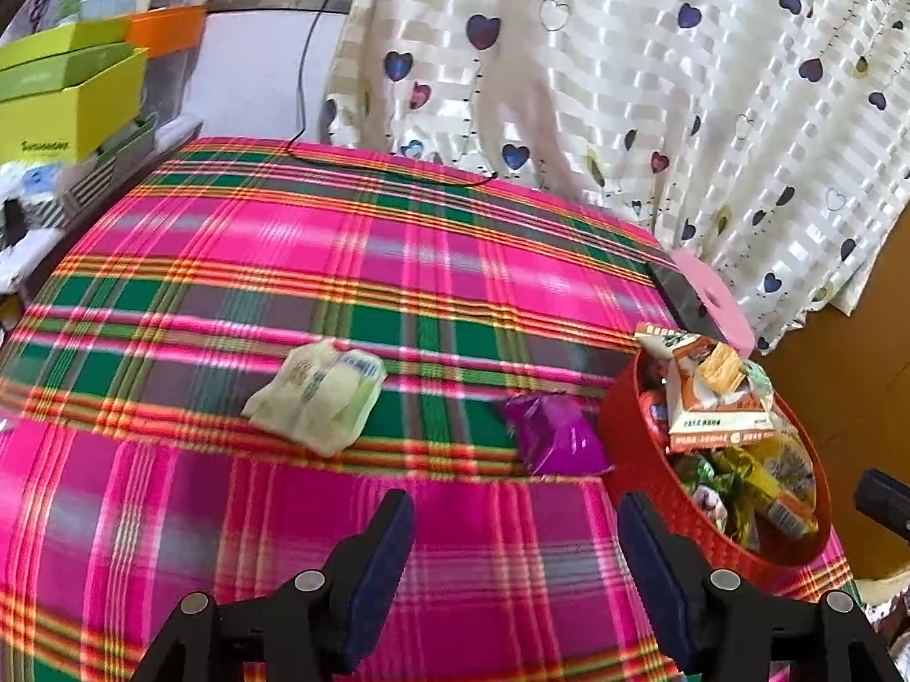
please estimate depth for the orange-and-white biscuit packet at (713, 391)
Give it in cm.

23.8

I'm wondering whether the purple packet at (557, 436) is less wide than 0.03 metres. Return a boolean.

false

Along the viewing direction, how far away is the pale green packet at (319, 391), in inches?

8.1

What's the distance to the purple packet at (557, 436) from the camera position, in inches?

9.2

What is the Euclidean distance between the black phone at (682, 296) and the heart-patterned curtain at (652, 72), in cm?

40.6

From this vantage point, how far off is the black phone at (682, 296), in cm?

50.9

